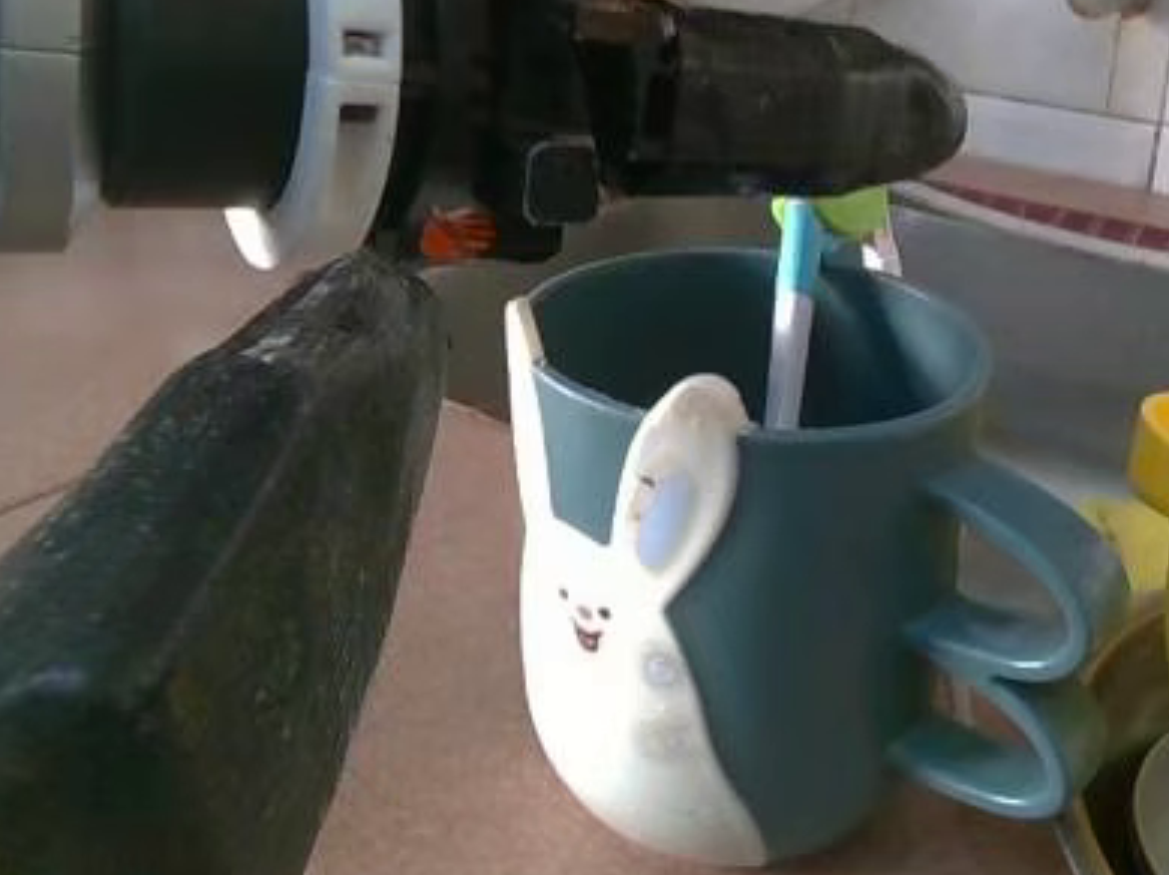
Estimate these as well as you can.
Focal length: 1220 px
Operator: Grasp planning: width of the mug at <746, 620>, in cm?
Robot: I'd say 9.4 centimetres.
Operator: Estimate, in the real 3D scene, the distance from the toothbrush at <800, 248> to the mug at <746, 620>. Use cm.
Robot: Close to 7.5 centimetres.
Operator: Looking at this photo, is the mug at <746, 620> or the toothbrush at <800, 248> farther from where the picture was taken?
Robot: The toothbrush, by depth.
